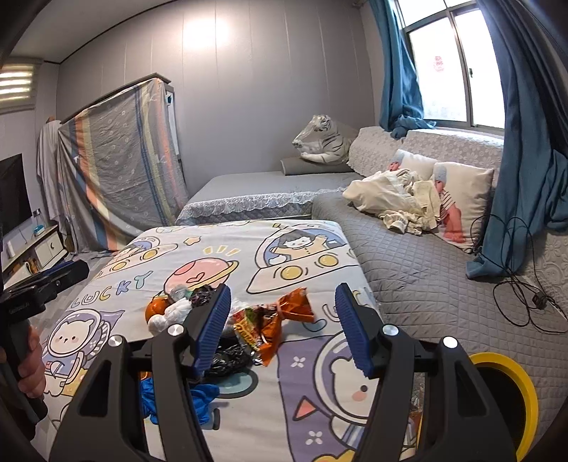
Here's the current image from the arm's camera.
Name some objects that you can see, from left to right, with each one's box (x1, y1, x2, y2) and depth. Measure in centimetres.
1. orange fruit: [145, 297, 170, 323], 33.2 cm
2. orange snack wrapper: [233, 288, 315, 366], 29.6 cm
3. white tiger plush toy: [293, 114, 357, 164], 207.9 cm
4. cream crumpled cloth: [343, 169, 441, 235], 90.7 cm
5. white pillow: [348, 127, 402, 177], 177.3 cm
6. blue curtain: [370, 0, 435, 139], 144.9 cm
7. white pillow: [387, 149, 437, 181], 100.5 cm
8. white pillow: [432, 162, 494, 251], 69.6 cm

